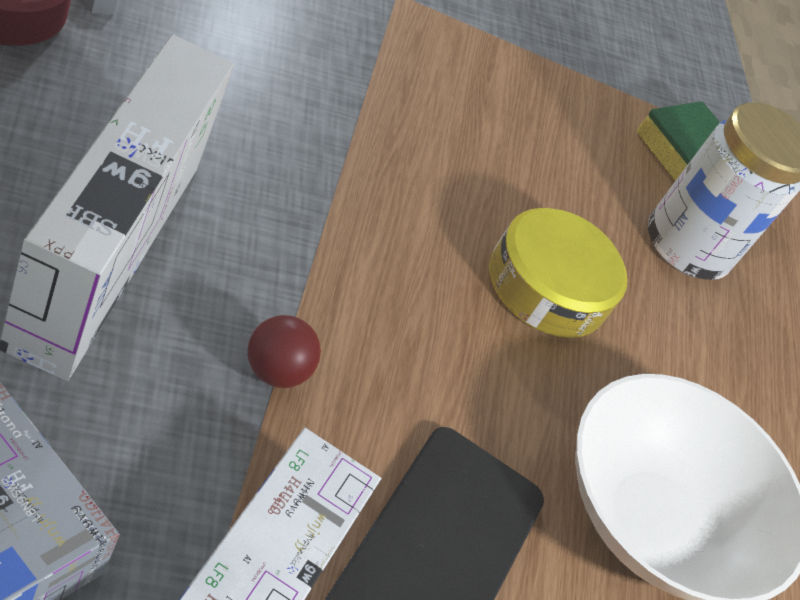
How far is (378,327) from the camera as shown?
769 mm

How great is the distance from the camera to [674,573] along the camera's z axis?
2.389 feet

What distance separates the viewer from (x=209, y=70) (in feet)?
2.36

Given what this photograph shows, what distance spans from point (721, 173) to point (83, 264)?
0.43 meters

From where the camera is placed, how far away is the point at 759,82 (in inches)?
90.52

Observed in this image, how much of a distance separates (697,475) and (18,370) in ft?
1.31

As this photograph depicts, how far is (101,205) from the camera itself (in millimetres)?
630

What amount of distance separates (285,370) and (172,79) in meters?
0.17

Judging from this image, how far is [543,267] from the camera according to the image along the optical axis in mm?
801

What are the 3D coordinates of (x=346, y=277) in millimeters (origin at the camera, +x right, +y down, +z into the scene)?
(-32, -14, 784)

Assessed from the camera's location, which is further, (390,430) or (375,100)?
(375,100)

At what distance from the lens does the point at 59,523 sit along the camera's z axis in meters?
0.57

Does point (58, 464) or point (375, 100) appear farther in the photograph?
point (375, 100)

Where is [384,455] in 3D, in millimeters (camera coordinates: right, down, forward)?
(-9, 86, 712)

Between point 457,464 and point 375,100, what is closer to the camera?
point 457,464

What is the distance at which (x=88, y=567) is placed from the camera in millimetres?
586

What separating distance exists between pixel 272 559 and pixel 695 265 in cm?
41.4
